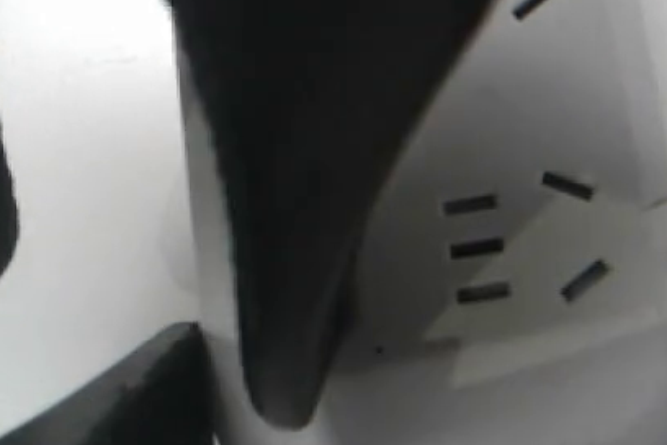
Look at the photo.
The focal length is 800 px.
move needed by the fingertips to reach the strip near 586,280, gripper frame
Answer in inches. Right 0.7 in, then up 0.9 in, then back 0.1 in.
